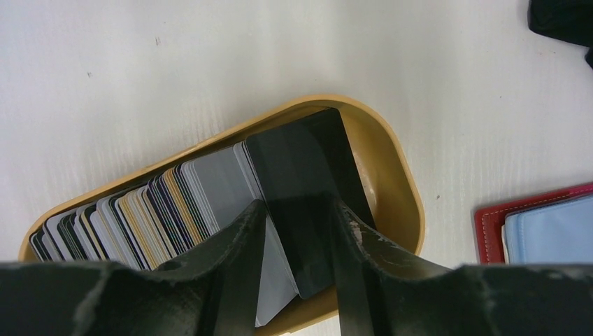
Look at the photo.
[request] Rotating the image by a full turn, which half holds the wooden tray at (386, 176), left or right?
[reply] right
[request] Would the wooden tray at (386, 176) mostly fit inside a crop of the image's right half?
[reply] yes
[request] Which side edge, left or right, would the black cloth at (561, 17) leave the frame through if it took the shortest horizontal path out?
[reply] right
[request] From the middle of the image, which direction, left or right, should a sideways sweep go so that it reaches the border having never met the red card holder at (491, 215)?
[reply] left
